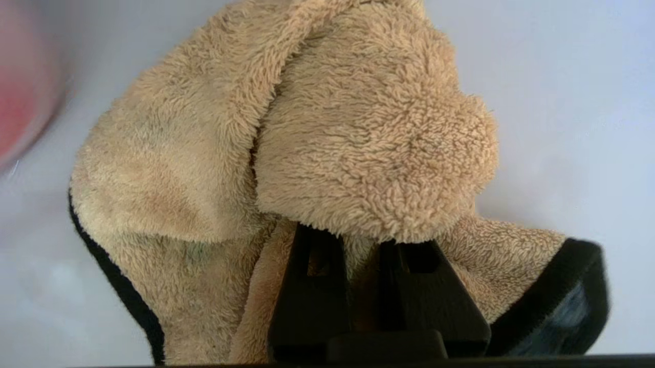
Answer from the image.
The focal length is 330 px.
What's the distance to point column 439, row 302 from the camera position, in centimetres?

Approx. 7.3 cm

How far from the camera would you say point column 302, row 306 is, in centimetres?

Approx. 7.3 cm

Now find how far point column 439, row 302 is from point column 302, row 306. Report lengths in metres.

Approx. 0.030 m

